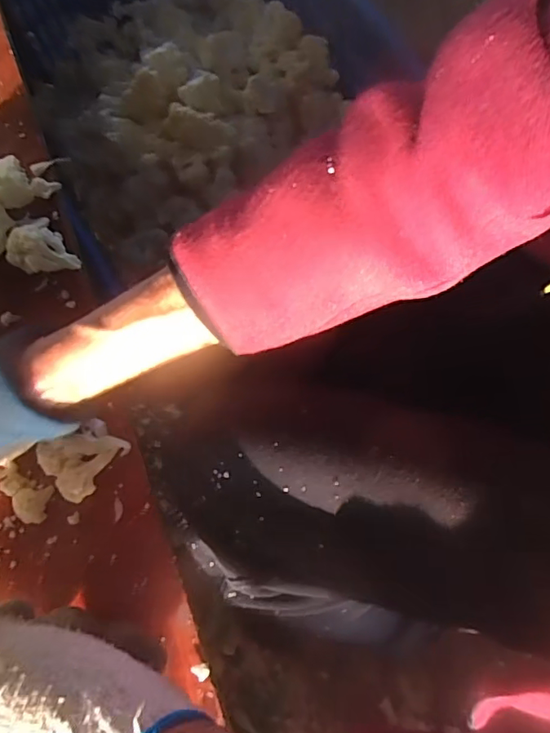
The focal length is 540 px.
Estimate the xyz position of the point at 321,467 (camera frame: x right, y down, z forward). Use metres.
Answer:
(0.023, 0.049, 0.263)

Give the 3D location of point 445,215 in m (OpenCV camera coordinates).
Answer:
(0.081, -0.072, 0.258)

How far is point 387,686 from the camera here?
0.625 m

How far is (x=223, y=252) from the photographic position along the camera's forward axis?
267 millimetres

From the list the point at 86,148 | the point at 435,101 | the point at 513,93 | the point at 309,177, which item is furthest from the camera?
the point at 86,148

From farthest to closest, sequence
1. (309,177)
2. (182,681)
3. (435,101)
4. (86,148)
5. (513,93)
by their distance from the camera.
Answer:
(86,148) → (182,681) → (309,177) → (435,101) → (513,93)

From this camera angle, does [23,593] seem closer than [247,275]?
No

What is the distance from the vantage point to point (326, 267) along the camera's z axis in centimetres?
27.1

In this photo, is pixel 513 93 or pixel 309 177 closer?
pixel 513 93

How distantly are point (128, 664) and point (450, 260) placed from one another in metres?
0.244

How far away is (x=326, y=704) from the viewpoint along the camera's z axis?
2.007ft

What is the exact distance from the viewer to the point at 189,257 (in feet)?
0.882

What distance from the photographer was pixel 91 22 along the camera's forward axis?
2.154 ft

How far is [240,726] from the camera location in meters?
0.579

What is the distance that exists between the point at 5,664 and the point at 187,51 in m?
0.554

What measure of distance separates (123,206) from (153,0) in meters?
0.338

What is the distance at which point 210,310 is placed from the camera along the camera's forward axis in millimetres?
274

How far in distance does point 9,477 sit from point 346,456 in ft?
0.657

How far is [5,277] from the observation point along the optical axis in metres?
0.357

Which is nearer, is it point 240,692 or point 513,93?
point 513,93

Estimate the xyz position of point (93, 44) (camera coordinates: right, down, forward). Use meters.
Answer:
(-0.223, -0.395, 0.663)

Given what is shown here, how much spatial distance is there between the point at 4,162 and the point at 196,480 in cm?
25.5

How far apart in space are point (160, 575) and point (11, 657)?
9.2 centimetres
